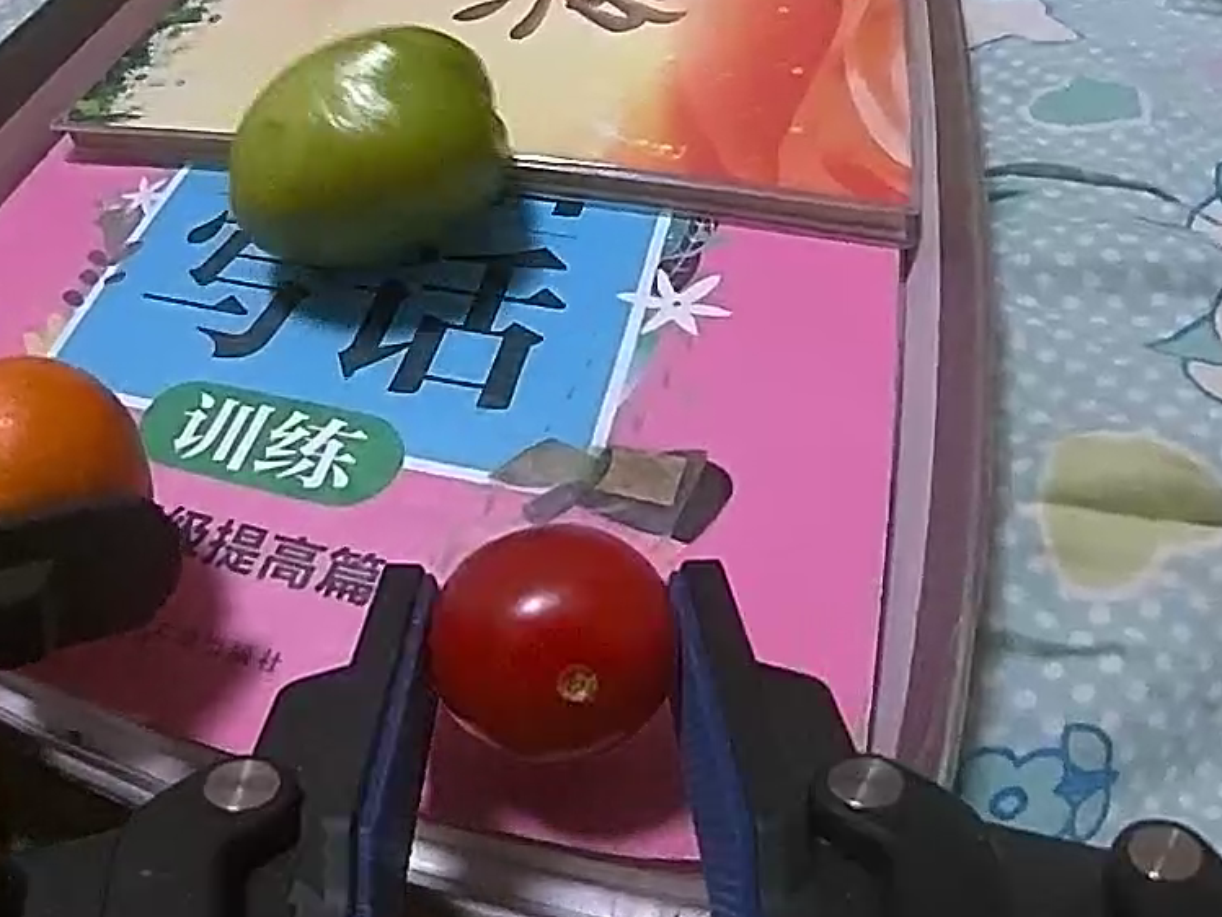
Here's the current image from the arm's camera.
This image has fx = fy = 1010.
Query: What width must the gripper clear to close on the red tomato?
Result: 2.7 cm
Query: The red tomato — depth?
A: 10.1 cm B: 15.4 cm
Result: A
